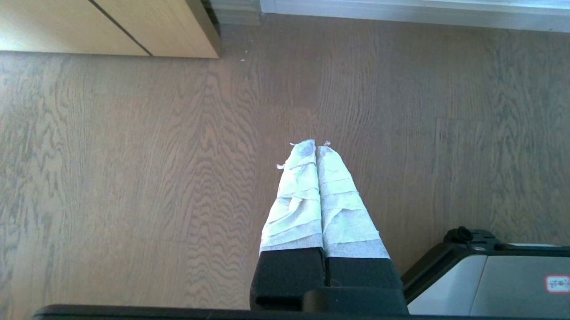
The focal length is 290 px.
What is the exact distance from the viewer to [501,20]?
0.644 metres

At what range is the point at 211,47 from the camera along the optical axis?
612 millimetres

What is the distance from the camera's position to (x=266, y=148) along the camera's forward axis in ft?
2.149

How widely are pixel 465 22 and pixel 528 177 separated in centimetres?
37.8

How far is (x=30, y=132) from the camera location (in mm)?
671

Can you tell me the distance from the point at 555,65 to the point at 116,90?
1007 mm

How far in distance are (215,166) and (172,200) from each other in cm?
12.1

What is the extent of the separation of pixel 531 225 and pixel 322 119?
51.5 centimetres

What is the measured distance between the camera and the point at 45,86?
67.5 cm

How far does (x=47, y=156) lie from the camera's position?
666 millimetres

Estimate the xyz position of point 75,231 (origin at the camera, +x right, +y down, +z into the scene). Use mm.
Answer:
(-476, 154, 650)

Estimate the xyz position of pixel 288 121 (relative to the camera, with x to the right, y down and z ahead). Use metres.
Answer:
(0.006, -0.096, 0.660)

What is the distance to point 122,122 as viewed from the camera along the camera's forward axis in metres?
0.664

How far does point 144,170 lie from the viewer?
65.4cm

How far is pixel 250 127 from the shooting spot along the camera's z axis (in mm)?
659

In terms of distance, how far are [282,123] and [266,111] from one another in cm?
4.6

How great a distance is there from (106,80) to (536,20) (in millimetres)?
978

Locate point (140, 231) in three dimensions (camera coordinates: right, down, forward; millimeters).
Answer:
(-325, 153, 644)
